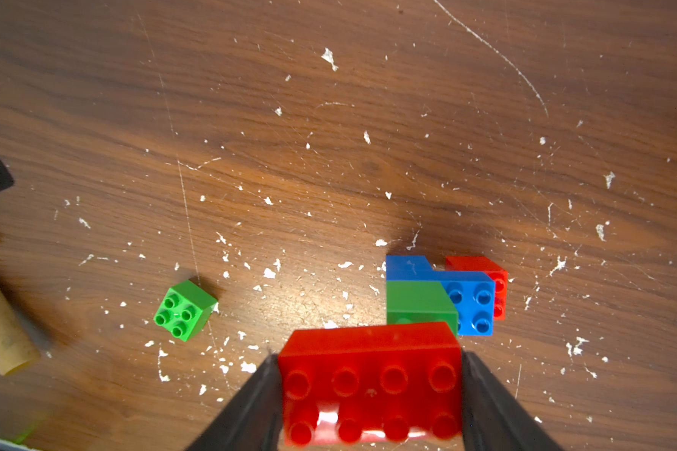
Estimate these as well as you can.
If a reach ended at the green block at column 186, row 306 instead of the blue brick at column 469, row 287, which way must the arm go to fix it, right or left? right
Making a two-panel strip of the blue brick at column 469, row 287 and the green block at column 186, row 306 arranged as they are in the photo, which panel goes on the left, the green block at column 186, row 306 or the blue brick at column 469, row 287? the green block
